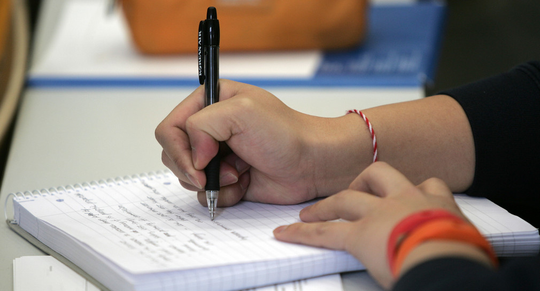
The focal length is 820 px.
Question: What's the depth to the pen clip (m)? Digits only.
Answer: 0.537

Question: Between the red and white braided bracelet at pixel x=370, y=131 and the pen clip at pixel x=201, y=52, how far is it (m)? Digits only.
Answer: 0.127

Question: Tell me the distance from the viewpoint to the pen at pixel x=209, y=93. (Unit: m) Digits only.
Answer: 0.535

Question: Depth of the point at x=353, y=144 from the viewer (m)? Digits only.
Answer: 0.555

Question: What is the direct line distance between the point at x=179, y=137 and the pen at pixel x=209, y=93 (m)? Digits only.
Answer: 0.035

